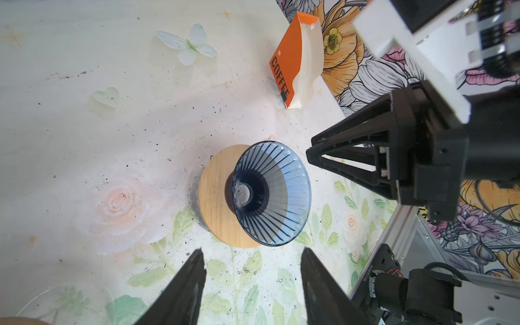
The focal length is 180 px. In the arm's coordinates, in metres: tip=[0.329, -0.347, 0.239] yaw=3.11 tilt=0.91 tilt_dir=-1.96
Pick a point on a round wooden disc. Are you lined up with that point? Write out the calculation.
Round wooden disc: pixel (221, 220)
Where the gripper would land if lowered vertically: (193, 241)
Offset right in the picture ≈ 0.013 m
Offset up in the picture ≈ 0.024 m
Picture right, in the arm's axes = (cos(yaw), sin(yaw)) = (cos(3.11), sin(3.11)) = (-1.000, 0.032)
Picture up, in the arm's axes = (-sin(yaw), cos(yaw)) = (-0.032, -1.000)
Move = offset right × picture right + offset up × picture up = 0.013 × (-1.000, 0.032) + 0.024 × (-0.032, -1.000) = (-0.014, -0.024) m
Goal = tip + move = (0.329, -0.347) + (-0.014, -0.024) = (0.315, -0.371) m
Distance to move = √((-0.014)² + (-0.024)²) = 0.028 m
Lined up (within 0.02 m)? 0.028 ≥ 0.02, so no
